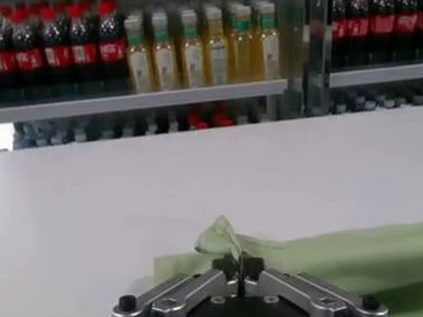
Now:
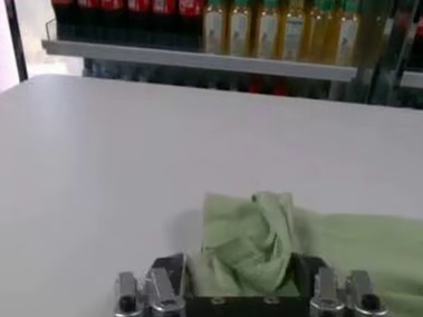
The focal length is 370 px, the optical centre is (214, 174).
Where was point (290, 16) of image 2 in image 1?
[213, 42]
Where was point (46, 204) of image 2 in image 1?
out of view
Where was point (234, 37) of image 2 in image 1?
[163, 72]
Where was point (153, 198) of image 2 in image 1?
[107, 278]
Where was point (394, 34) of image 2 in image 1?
[313, 41]
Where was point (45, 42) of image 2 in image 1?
out of view
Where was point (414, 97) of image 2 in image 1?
[345, 93]
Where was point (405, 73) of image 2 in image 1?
[331, 74]
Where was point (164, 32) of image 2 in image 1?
[91, 81]
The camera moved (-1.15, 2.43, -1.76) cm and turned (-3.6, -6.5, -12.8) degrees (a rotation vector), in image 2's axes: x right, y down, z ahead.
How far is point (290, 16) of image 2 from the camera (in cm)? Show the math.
In image 1: (213, 42)
Lens distortion: small
Without the rotation = (213, 42) rotated by (3.6, 6.5, 12.8) degrees = (288, 22)
Disparity in y = 22 - 16 = 6 px, too small to triangulate
Depth ≈ 97.1 cm
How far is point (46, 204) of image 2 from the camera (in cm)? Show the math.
In image 1: out of view, so can't triangulate
Depth ≈ 28.6 cm
